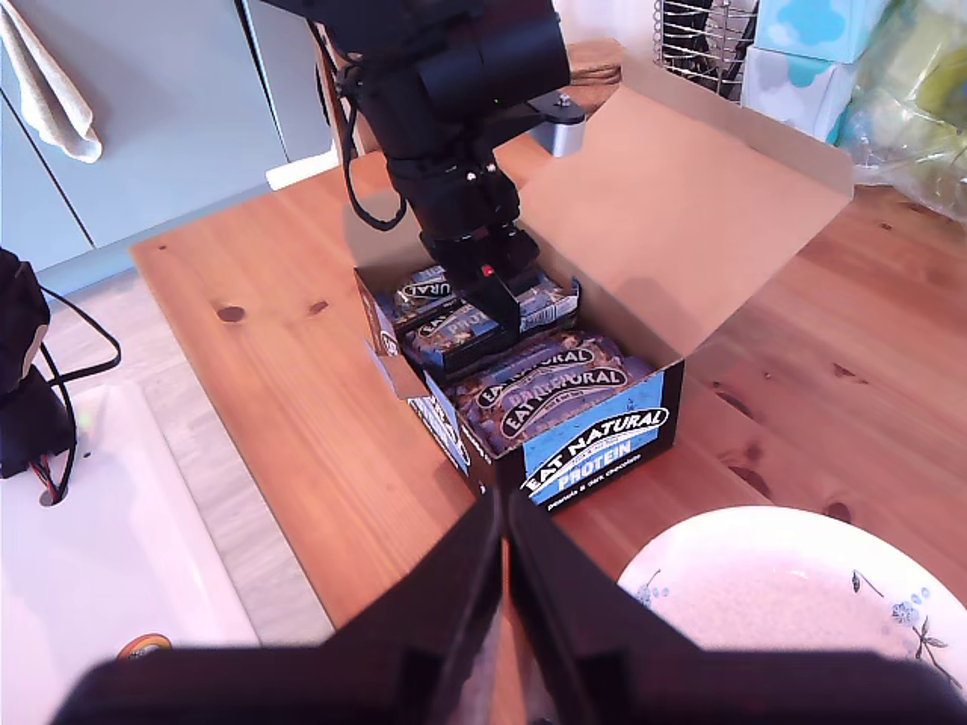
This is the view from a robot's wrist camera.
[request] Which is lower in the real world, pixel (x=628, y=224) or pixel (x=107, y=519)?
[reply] It's pixel (x=107, y=519).
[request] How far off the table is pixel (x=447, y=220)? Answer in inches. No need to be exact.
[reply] It's 7 inches up.
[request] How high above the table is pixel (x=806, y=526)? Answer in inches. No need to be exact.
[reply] It's 1 inch up.
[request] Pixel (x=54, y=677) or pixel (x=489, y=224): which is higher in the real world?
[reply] It's pixel (x=489, y=224).
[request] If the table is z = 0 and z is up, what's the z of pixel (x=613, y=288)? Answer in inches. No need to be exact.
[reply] It's 3 inches up.
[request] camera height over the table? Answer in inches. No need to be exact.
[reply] The camera is at 15 inches.
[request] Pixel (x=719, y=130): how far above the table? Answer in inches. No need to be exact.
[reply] Its height is 6 inches.
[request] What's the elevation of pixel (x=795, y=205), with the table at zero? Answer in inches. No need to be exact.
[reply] Its height is 6 inches.
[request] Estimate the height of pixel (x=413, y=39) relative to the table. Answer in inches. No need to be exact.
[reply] It's 11 inches up.
